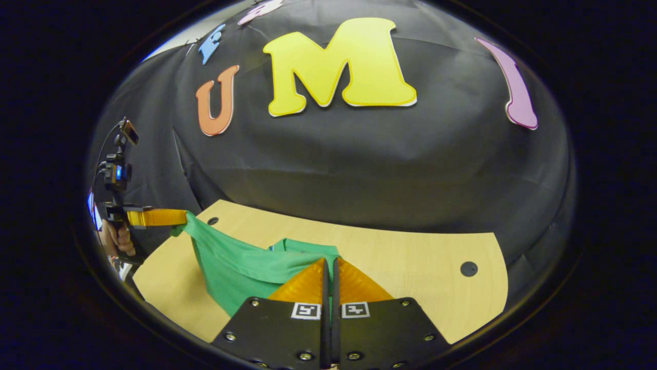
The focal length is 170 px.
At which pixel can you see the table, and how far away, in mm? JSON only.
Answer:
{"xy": [410, 257], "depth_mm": 336}

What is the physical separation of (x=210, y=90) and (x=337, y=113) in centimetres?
55.7

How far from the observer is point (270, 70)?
0.31 metres

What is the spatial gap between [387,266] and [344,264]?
10.54 inches

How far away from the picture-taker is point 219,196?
67.2 centimetres

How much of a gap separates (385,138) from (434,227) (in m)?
0.32

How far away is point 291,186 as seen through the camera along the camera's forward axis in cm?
47.4

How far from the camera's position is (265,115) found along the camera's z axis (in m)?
0.39

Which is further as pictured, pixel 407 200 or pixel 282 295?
pixel 407 200

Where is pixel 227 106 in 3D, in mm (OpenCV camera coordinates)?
(-344, -321, 408)

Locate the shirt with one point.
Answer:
[231,266]

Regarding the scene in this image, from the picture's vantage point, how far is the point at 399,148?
1.025 feet

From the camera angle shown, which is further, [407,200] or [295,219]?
[295,219]

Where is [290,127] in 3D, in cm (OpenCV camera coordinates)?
(-9.8, -17.8, 38.1)

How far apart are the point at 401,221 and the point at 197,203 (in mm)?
996

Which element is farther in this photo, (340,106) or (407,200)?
(407,200)

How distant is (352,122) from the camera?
12.75 inches

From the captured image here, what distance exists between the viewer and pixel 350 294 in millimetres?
82

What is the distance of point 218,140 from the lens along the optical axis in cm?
48.6
